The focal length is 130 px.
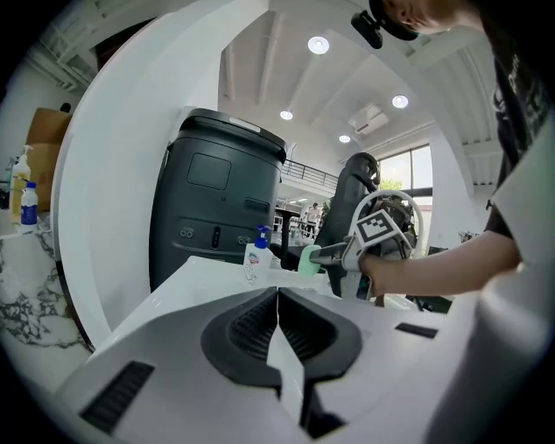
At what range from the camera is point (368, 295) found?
171 mm

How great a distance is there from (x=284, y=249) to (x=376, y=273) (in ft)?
2.221

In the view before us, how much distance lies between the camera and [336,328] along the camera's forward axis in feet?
0.165

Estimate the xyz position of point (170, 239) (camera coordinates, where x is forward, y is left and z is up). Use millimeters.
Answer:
(425, 413, -67)

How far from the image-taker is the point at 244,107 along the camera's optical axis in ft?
14.105

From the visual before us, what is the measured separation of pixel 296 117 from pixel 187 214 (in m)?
6.316

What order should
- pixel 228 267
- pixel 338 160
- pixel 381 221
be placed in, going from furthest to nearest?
pixel 338 160, pixel 228 267, pixel 381 221

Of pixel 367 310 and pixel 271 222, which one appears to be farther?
pixel 271 222

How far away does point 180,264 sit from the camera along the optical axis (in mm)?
444

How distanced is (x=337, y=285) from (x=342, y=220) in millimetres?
506

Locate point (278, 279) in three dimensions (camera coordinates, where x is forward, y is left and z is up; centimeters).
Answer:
(38.0, -0.4, -17.5)

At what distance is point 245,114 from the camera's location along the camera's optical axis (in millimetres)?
4454

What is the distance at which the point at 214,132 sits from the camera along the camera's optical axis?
1.467ft

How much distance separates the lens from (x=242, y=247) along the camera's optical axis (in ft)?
1.846

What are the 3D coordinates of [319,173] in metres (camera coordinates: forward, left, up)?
(5.992, -2.041, 2.324)

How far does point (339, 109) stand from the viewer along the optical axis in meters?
3.799

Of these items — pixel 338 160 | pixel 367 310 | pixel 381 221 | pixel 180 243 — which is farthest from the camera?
pixel 338 160

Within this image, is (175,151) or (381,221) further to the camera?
(175,151)

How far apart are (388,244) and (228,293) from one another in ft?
1.097

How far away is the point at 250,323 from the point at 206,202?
0.495 metres

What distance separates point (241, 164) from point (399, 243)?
0.565 meters

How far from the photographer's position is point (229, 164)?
49.2cm
